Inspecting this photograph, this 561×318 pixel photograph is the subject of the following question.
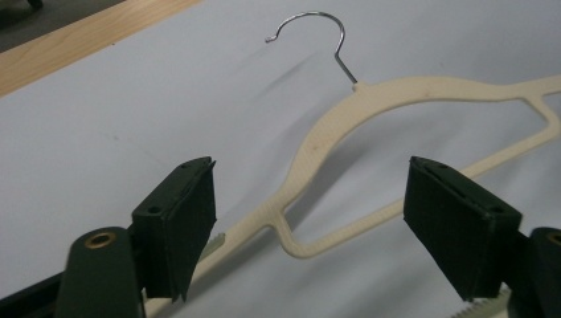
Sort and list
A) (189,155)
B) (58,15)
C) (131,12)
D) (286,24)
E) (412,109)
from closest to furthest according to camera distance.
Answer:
(189,155) < (412,109) < (286,24) < (131,12) < (58,15)

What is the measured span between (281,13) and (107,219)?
23.3cm

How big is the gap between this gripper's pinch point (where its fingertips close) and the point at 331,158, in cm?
8.2

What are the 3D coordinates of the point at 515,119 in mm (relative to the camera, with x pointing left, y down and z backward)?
(-172, -29, -209)

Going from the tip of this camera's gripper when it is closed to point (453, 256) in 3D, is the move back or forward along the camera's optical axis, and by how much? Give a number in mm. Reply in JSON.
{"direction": "back", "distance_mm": 35}

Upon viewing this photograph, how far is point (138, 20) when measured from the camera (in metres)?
0.308

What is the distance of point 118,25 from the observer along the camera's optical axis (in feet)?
0.994

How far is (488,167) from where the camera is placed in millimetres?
184

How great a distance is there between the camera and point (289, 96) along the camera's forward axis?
221 millimetres

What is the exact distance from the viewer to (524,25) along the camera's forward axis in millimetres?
269

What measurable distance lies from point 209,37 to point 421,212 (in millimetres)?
237

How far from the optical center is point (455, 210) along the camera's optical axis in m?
0.076

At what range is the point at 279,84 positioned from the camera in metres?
0.228

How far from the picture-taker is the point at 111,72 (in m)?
0.235

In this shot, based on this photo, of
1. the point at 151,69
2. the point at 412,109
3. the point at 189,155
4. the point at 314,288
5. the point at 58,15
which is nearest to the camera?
the point at 314,288

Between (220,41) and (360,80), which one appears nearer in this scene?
(360,80)

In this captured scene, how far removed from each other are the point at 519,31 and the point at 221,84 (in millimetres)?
277

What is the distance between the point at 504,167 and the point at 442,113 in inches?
2.13

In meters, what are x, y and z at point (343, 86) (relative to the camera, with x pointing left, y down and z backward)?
(-0.049, -0.057, -0.226)

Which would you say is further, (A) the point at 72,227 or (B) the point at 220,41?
(B) the point at 220,41

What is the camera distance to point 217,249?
148 millimetres

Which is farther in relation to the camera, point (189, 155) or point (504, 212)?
point (189, 155)

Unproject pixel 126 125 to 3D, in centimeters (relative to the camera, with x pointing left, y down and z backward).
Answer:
(11.2, -2.4, -20.6)

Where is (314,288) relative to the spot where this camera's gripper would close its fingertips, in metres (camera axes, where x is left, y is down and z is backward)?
(-0.008, 0.060, -0.035)

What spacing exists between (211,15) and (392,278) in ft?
0.890

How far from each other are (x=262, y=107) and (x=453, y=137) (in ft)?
0.450

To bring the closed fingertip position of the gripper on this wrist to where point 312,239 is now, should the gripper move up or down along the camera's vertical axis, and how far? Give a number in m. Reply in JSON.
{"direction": "down", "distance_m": 0.038}
